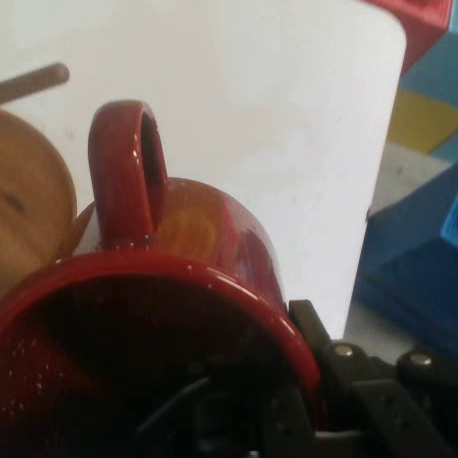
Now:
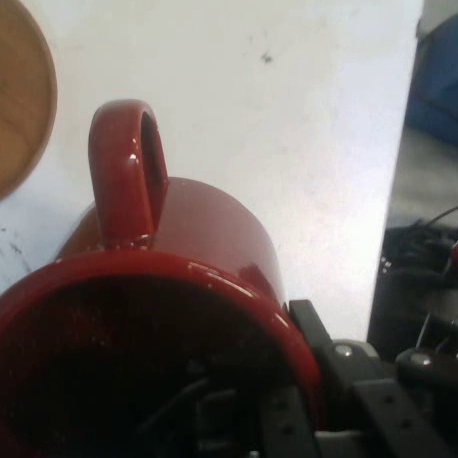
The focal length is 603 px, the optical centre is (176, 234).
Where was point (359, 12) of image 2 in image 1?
[323, 197]
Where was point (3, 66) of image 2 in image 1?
[33, 198]
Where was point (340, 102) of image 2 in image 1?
[304, 265]
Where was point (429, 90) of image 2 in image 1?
[367, 266]
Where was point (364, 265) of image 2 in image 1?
hidden
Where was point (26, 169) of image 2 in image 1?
hidden
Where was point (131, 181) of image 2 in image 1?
moved
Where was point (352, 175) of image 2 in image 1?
hidden
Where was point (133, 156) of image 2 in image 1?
moved
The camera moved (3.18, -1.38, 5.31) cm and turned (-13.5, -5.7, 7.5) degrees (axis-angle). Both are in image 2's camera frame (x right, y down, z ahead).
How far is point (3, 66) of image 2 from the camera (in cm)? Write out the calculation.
Match in image 1: (33, 198)
Lens distortion: small
Corrected for the turn = (33, 198) rotated by (13.5, 5.7, -7.5) degrees = (78, 69)
Parallax in x = 78 - 3 = 75 px
Pixels from centre = 78 - 176 = -98 px
Depth = (focal length * move right - pixels from centre * move ahead) / parallax = (603 * 3.18 - (-98) * 5.31) / 75 = (1917.54 - (-520.38)) / 75 = 2437.92 / 75 = 32.5 cm
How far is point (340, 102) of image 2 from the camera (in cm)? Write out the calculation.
Match in image 1: (304, 265)
Lens distortion: small
Corrected for the turn = (304, 265) rotated by (13.5, 5.7, -7.5) degrees = (365, 99)
Parallax in x = 365 - 340 = 25 px
Pixels from centre = 365 - 176 = 189 px
Depth = (focal length * move right - pixels from centre * move ahead) / parallax = (603 * 3.18 - 189 * 5.31) / 25 = (1917.54 - 1003.59) / 25 = 913.95 / 25 = 36.6 cm
